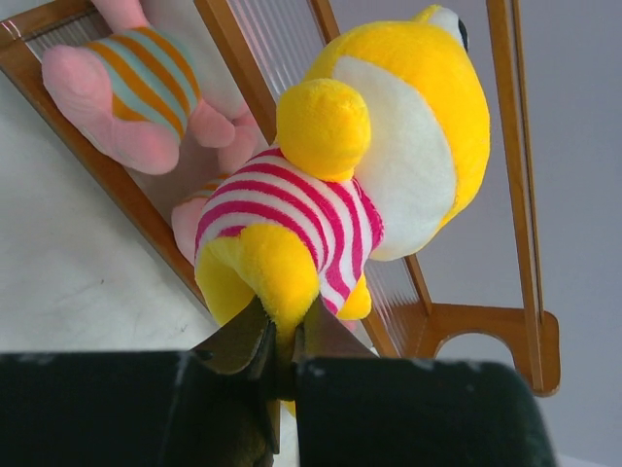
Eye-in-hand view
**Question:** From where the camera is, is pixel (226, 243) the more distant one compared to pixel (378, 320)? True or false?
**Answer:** False

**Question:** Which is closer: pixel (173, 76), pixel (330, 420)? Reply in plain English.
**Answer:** Comparing pixel (173, 76) and pixel (330, 420), the smaller distance from the camera belongs to pixel (330, 420).

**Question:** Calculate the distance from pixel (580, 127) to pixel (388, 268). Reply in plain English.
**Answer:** The distance from pixel (580, 127) to pixel (388, 268) is 24.8 cm.

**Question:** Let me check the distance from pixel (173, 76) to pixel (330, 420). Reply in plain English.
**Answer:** The real-world distance between pixel (173, 76) and pixel (330, 420) is approximately 28.3 cm.

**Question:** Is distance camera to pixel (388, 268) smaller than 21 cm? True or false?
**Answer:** False

